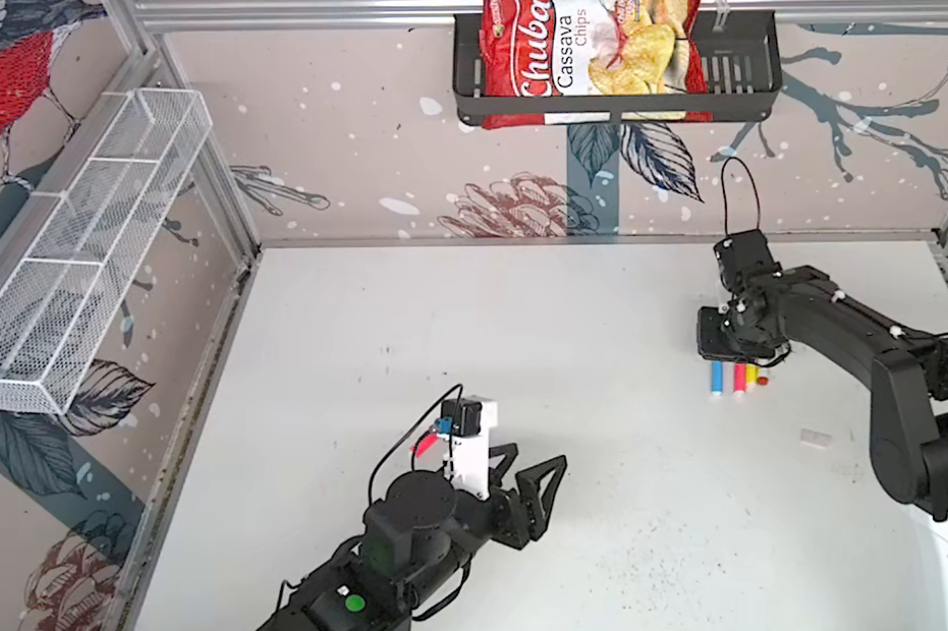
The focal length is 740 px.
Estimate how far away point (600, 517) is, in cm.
92.7
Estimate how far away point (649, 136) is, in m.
1.145
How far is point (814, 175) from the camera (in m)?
1.194
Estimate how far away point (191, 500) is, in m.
0.950
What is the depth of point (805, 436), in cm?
99.1
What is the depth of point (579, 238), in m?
1.276
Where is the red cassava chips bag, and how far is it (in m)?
(562, 53), 0.896 m
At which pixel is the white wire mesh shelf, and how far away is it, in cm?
(105, 205), 84.8 cm
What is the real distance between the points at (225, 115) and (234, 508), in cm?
55.6
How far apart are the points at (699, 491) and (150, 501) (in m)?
0.734
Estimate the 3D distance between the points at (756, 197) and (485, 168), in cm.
43.9
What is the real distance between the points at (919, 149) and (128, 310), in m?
1.167
